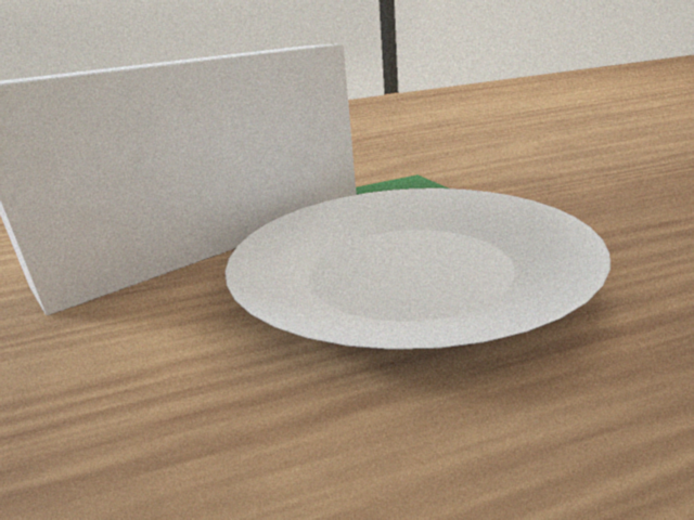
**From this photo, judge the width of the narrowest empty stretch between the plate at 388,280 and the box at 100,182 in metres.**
0.017 meters

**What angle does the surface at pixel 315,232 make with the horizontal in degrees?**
21 degrees

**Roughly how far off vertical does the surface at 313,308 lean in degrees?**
69 degrees

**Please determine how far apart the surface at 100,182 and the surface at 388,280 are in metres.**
0.171 meters

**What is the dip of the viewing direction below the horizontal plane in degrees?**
25 degrees

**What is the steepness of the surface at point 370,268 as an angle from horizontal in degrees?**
0 degrees

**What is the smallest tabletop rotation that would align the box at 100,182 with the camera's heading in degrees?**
53 degrees

